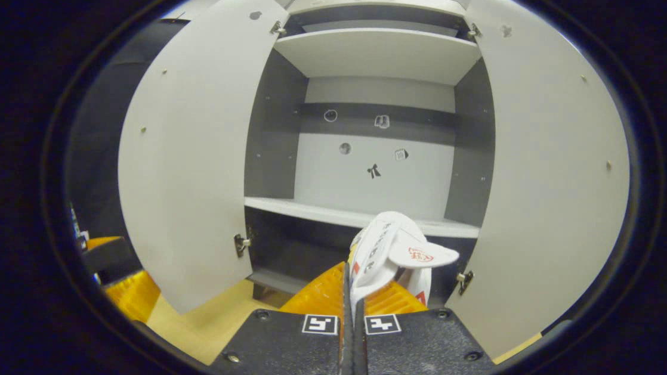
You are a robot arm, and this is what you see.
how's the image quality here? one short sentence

It's bright enough to see clearly, with strong fisheye distortion and dark edges around the frame.

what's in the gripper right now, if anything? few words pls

a white cap with red markings

Looking at this photo, is the surface at (347, 234) farther from the camera than the surface at (265, 257)?

yes

The shoe cabinet near (378, 53): less than 20 centimetres from camera?

no

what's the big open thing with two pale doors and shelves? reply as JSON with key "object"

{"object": "cabinet"}

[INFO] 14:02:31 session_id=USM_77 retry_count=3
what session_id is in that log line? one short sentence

The session_id is USM_77.

